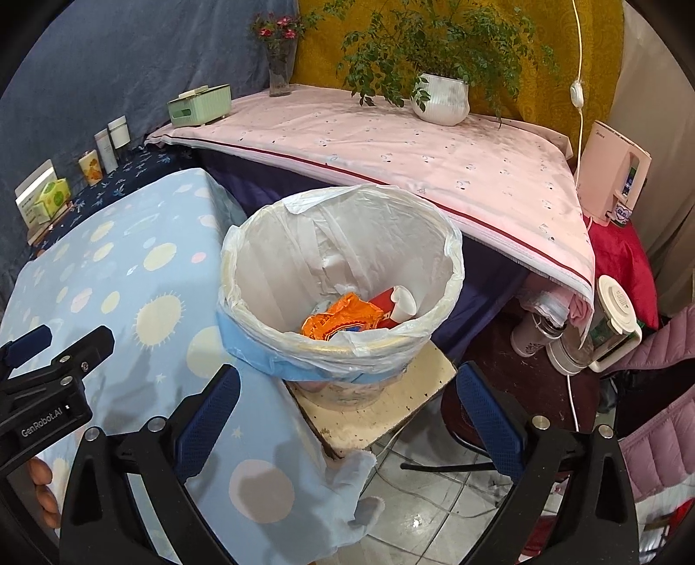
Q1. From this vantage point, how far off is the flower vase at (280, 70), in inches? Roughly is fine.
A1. 33 in.

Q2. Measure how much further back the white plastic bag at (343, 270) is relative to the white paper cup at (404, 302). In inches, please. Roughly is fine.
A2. 3 in.

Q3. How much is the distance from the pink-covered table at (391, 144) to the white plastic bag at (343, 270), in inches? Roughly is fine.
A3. 10 in.

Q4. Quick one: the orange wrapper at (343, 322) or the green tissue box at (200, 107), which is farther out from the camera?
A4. The green tissue box.

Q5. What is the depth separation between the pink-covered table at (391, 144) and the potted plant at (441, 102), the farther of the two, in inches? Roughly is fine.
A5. 3 in.

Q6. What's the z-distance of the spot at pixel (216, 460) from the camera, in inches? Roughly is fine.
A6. 6 in.

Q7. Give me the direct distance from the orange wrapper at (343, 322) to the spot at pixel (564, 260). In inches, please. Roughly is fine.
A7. 12 in.

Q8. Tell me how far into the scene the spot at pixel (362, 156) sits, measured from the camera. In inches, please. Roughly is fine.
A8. 15 in.

